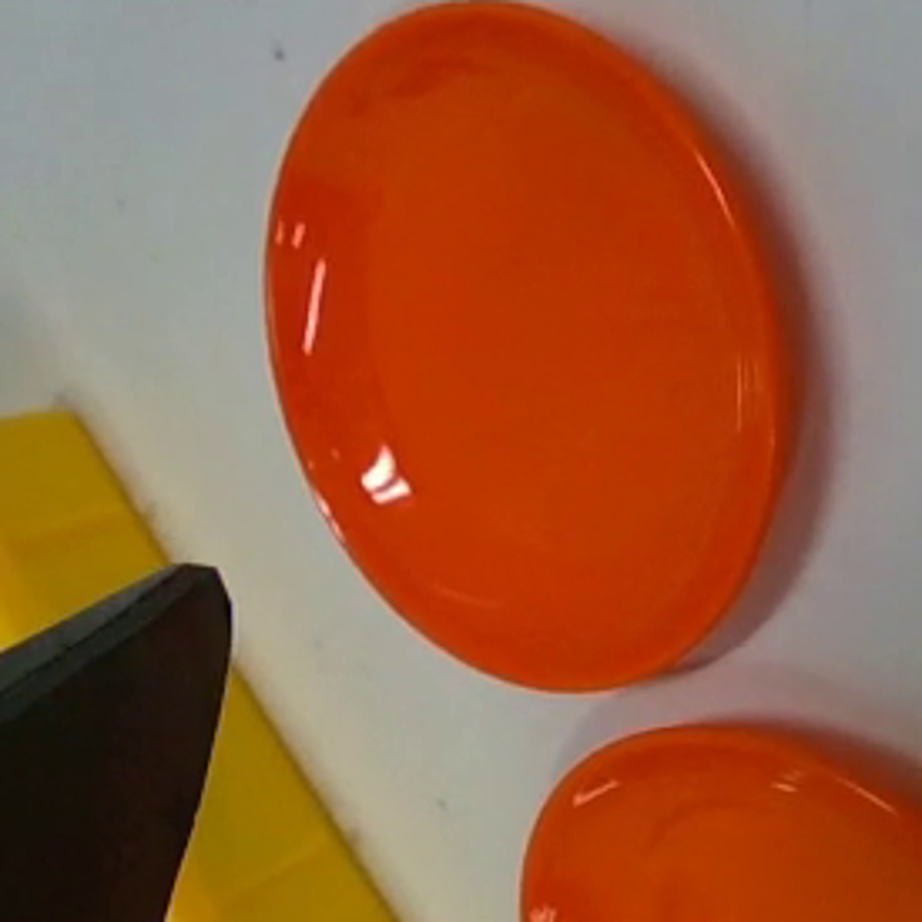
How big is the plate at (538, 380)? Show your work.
True size ~ 14.8 cm
Edge pixels: (442, 5), (612, 685)
Size in pixels = sqrt((612 - 442)**2 + (685 - 5)**2) = 701 px
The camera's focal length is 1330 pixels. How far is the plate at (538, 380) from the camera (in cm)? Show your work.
Depth = focal length * true size / size in pixels = 1330 * 14.8 / 701 = 28.1 cm
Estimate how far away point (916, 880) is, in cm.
25.2
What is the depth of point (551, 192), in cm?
27.7
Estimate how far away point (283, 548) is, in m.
0.378
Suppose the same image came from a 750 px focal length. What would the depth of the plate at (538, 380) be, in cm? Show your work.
Depth = focal length * true size / size in pixels = 750 * 14.8 / 701 = 15.8 cm
